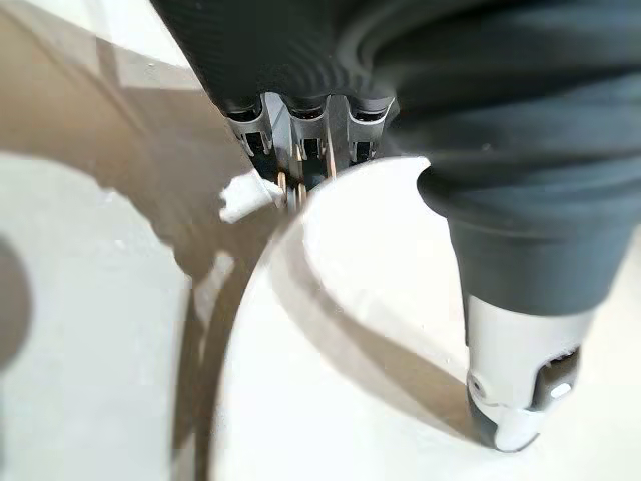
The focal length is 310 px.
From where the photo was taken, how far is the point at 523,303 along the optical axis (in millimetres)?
67

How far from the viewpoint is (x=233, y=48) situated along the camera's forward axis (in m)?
0.071

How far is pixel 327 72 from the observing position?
71 millimetres

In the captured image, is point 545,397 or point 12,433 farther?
point 12,433

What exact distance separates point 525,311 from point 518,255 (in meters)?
0.015

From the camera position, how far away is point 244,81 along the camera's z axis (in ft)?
0.274

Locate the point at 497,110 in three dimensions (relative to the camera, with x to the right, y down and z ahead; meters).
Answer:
(0.027, -0.023, 0.049)

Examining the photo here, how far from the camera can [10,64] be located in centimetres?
14.7

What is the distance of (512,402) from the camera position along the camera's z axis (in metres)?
0.088

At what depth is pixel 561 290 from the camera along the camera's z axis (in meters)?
0.062

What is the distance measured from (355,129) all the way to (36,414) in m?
0.172

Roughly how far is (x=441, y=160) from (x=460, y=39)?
0.020 meters

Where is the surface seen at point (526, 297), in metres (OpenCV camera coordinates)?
(0.041, 0.008, 0.066)

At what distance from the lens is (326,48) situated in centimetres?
6.3

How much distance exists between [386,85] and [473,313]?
56 millimetres

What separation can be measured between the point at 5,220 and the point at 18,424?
3.30 inches

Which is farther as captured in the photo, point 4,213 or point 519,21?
point 4,213

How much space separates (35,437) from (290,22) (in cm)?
16.6

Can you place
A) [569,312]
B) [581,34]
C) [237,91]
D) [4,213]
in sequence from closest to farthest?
1. [581,34]
2. [569,312]
3. [237,91]
4. [4,213]

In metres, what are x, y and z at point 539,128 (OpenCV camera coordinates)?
(0.032, -0.020, 0.048)

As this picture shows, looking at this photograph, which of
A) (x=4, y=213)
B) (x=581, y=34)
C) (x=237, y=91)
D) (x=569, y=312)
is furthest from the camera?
(x=4, y=213)

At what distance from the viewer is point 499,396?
0.089 m

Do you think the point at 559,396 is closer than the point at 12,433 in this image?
Yes
